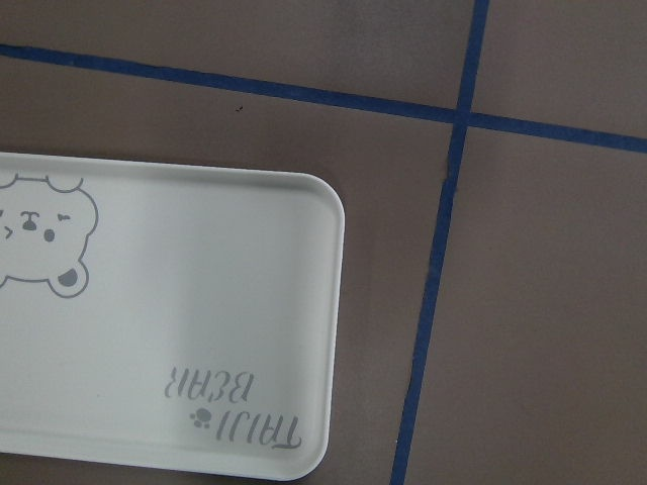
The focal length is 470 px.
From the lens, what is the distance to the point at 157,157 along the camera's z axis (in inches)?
13.53

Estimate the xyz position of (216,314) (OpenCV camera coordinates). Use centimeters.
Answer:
(-8.0, 5.5, 34.6)

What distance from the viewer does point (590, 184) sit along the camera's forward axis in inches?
13.13

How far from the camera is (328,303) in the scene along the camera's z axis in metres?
0.34

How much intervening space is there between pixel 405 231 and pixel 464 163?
0.07m

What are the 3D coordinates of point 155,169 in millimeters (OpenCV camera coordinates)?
(-124, -52, 341)

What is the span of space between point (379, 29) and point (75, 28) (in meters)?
0.22

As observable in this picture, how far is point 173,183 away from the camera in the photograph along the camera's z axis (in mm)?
343

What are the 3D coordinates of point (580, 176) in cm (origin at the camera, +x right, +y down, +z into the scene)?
(18.3, -4.6, 33.3)

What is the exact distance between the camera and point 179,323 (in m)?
0.35

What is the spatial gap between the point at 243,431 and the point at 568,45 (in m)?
0.37

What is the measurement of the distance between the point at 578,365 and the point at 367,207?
0.19 metres

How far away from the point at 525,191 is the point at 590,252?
0.06 metres

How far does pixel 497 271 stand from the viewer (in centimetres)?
33.8

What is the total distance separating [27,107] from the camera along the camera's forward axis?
1.136 ft

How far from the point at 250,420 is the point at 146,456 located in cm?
8.3

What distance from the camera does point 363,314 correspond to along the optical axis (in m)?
0.34

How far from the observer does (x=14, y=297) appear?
0.35 meters
